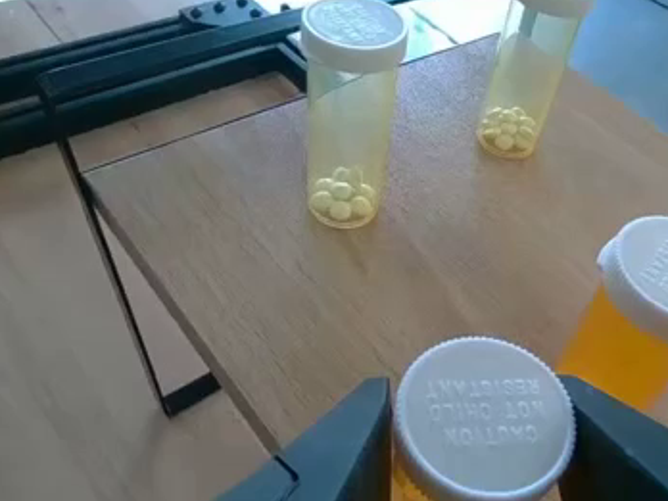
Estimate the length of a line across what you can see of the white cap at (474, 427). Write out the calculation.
True span ≈ 2.6 cm
Edges: (394, 427), (574, 427)
Span in pixels = 574 − 394 = 180 px
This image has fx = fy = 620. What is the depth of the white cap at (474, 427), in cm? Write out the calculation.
Distance from the camera = focal length × true span / span in pixels = 620 × 2.6 / 180 = 9.0 cm
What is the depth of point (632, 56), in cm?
228.4
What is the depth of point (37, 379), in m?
0.299
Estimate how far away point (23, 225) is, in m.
0.355
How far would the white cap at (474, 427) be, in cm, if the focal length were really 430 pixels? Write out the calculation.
Distance from the camera = focal length × true span / span in pixels = 430 × 2.6 / 180 = 6.2 cm
